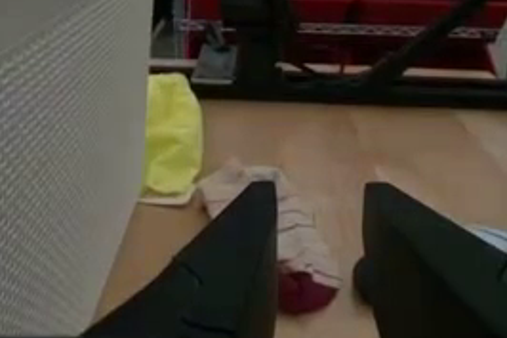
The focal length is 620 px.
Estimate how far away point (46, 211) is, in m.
0.262
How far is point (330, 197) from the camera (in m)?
0.562
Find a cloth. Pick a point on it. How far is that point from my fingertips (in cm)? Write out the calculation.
Where the fingertips would meet: at (328, 212), depth ≈ 11.0 cm
Cloth: at (176, 117), depth ≈ 57.3 cm
Forward = object depth - fingertip depth = 57.3 - 11.0 = 46.3 cm
Right of the fingertips ≈ -9.8 cm
Down from the fingertips ≈ -0.7 cm
Straight-line distance = sqrt(forward^2 + right^2 + down^2) = sqrt(46.3^2 + (-9.8)^2 + (-0.7)^2) = 47.3 cm
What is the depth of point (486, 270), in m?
0.073
